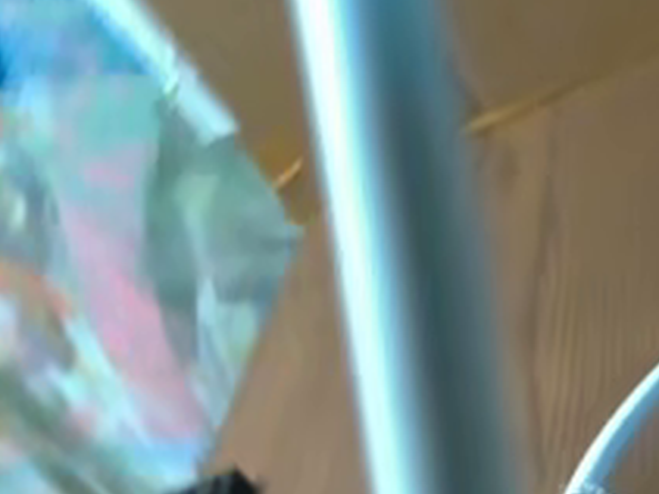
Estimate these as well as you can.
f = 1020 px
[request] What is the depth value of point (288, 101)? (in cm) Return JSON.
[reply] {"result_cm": 91.1}
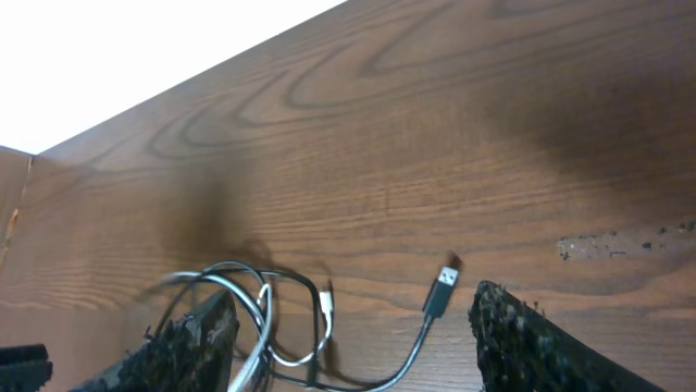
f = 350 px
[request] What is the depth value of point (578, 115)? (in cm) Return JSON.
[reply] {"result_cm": 25.8}
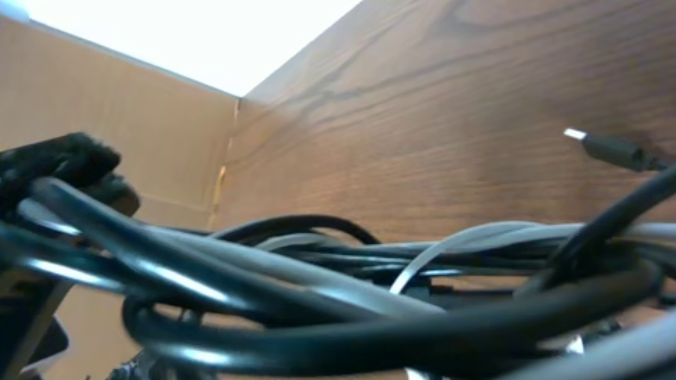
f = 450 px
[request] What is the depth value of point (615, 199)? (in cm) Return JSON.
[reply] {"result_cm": 23.1}
